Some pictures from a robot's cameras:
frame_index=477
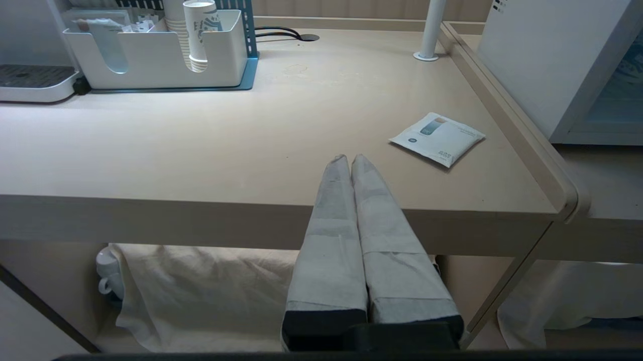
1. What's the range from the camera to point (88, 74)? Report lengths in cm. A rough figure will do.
60
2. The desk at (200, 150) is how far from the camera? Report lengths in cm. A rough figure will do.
48
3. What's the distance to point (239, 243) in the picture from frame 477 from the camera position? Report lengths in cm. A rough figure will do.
46
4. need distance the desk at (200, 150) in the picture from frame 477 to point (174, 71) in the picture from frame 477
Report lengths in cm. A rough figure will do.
21
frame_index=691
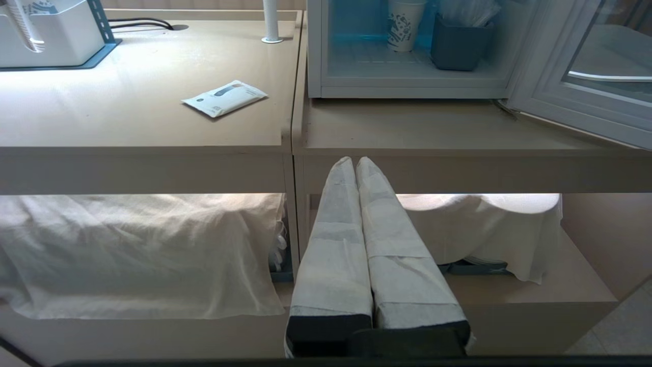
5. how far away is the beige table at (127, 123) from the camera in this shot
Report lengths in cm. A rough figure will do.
55
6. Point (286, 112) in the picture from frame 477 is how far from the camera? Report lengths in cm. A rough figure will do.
56
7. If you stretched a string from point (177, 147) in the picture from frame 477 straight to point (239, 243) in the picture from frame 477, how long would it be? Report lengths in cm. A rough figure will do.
17
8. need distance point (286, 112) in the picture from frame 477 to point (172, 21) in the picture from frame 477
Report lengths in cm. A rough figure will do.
27
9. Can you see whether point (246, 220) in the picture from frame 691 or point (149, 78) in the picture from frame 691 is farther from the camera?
point (246, 220) in the picture from frame 691
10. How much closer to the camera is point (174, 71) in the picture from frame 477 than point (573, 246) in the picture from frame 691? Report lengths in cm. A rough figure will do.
41
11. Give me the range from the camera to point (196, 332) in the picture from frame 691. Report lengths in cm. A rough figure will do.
91
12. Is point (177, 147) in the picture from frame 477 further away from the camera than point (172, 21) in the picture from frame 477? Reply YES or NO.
NO
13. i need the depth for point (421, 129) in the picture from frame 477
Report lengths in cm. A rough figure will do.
52
